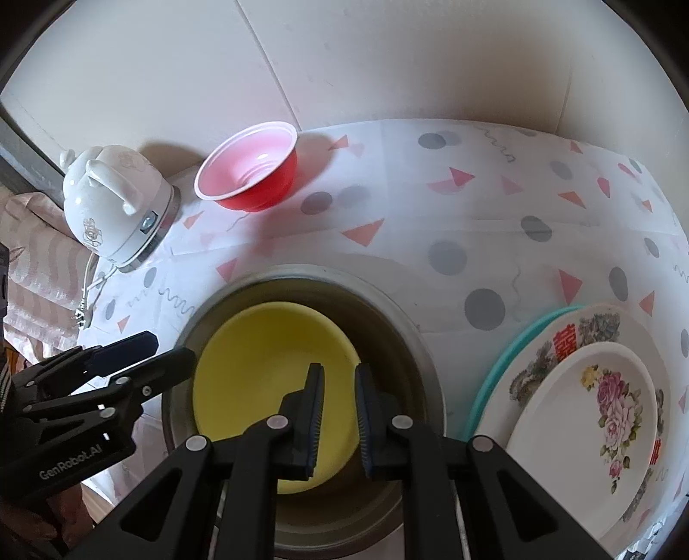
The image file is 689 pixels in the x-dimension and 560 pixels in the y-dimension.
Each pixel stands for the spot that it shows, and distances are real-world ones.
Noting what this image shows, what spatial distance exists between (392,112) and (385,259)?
7.42 inches

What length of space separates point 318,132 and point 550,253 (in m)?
0.269

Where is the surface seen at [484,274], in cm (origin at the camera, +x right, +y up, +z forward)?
(9.8, 1.6, 16.2)

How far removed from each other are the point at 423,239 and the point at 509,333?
89 millimetres

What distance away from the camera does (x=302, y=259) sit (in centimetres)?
19.9

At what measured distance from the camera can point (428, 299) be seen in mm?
165

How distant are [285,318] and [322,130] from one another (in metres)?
0.239

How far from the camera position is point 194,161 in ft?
1.001

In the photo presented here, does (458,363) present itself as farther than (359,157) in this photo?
No

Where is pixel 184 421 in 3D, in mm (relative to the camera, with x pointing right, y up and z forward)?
(-93, -74, 125)

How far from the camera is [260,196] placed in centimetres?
20.1

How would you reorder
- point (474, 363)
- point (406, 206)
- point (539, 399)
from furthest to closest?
point (406, 206) > point (474, 363) > point (539, 399)

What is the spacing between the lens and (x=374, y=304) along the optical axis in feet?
0.417

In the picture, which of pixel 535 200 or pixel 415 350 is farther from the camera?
pixel 535 200

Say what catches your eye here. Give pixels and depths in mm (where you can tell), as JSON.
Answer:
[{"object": "larger metal bowl", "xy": [401, 319], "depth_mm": 118}, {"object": "white electric kettle", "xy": [116, 203]}, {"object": "teal plate", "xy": [495, 366], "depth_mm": 133}, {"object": "yellow bowl", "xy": [259, 371], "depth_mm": 146}]

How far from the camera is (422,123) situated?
9.31 inches

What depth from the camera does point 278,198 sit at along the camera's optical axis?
22.7 cm

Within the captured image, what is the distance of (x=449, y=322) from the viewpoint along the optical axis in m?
0.156
